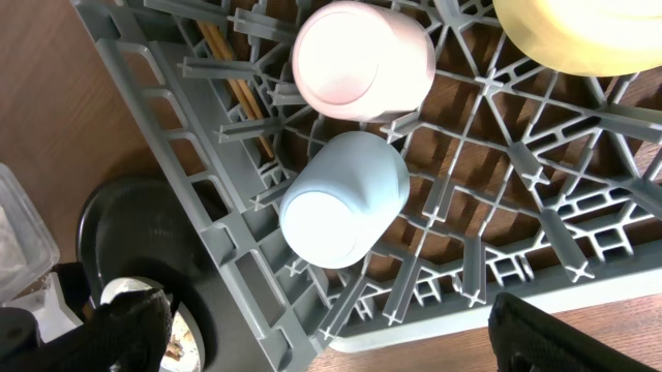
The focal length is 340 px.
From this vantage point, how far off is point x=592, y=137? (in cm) 21.6 cm
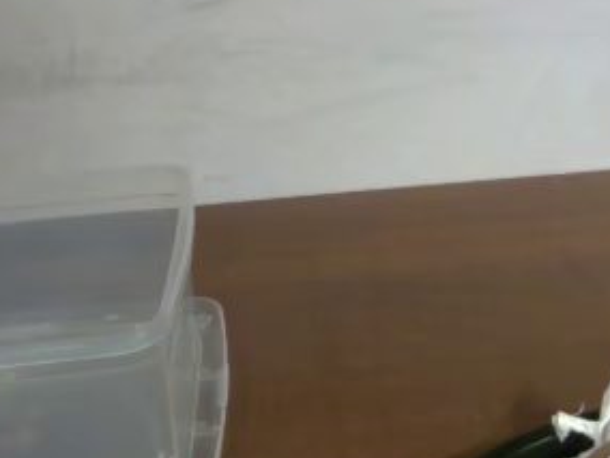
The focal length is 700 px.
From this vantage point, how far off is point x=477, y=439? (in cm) 34.2 cm
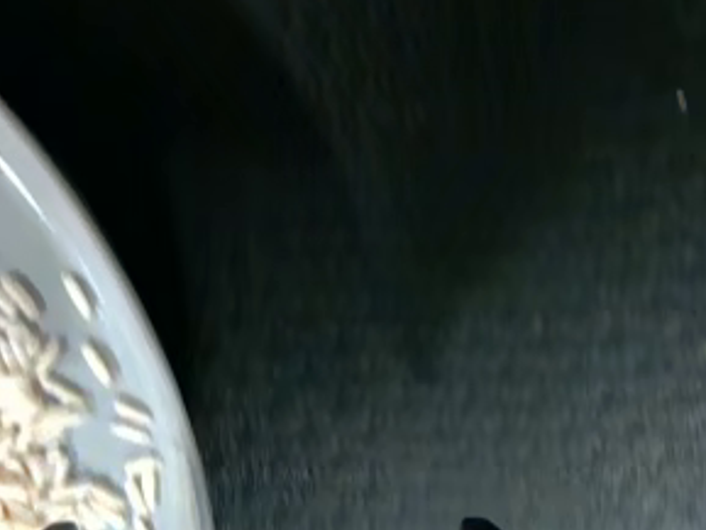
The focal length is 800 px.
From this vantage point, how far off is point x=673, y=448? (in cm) 11.7 cm
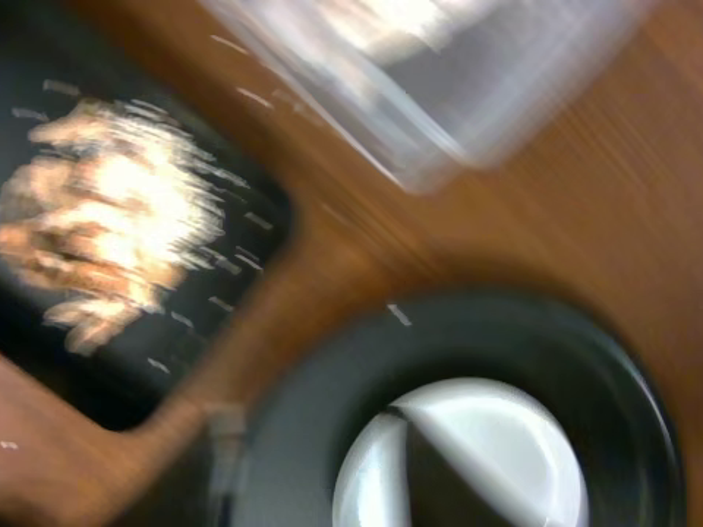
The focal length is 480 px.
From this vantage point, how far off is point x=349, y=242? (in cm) 34.5 cm
